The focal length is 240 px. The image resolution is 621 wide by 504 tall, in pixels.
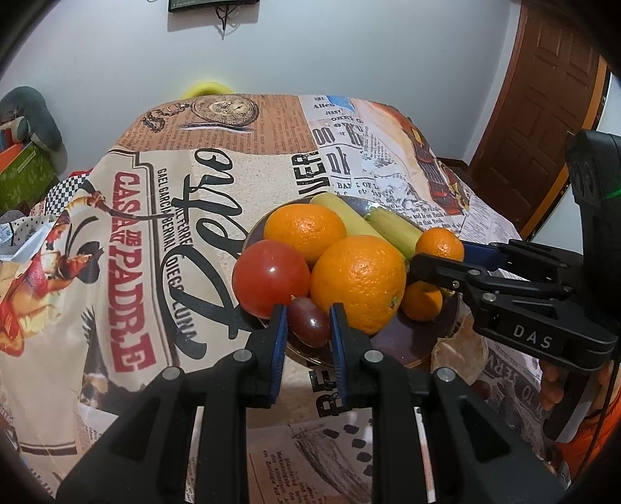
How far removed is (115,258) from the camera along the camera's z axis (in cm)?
16.5

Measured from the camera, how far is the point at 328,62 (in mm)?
935

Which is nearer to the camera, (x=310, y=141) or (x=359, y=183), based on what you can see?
(x=359, y=183)

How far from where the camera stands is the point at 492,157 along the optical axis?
146.5 cm

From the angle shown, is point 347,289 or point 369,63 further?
point 369,63

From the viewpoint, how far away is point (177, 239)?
20.2 centimetres

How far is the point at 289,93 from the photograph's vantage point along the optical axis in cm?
102.4

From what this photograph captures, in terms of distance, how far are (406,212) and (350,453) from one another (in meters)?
0.264

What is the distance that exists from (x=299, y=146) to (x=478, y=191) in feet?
6.436

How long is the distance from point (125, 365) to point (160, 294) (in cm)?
6.7

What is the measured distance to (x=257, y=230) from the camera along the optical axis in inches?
8.02

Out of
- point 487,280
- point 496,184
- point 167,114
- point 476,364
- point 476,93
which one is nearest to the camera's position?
point 487,280

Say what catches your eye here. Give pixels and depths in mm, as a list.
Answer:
- tomato (271, 277): 127 mm
- dark grape (309, 321): 113 mm
- cloth-covered worktop (155, 240): 203 mm

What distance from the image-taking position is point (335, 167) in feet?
1.022

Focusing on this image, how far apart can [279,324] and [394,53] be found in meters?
1.497

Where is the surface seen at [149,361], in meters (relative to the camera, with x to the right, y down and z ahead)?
(-0.117, 0.081, 0.129)

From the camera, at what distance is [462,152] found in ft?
5.685

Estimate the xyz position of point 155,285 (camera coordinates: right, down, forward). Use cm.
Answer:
(-13.1, 3.0, 16.7)
